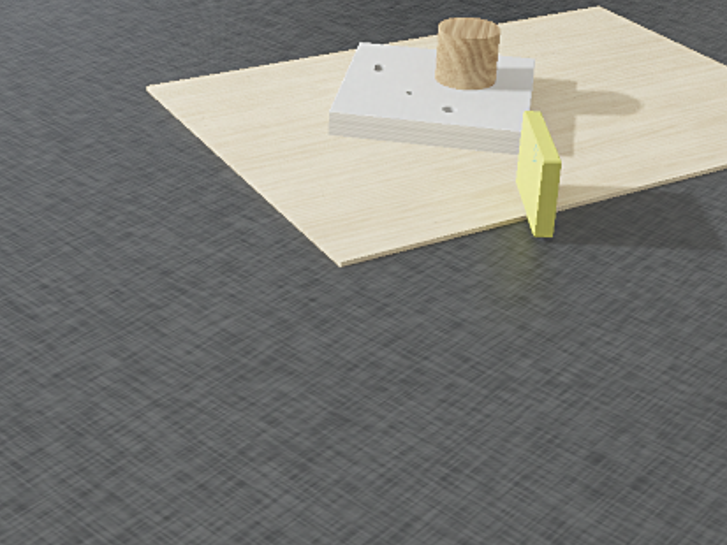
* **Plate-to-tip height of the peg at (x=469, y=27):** 3 cm
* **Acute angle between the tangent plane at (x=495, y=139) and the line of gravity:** 0 degrees
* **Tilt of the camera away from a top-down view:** 59 degrees
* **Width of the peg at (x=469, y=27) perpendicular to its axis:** 4 cm
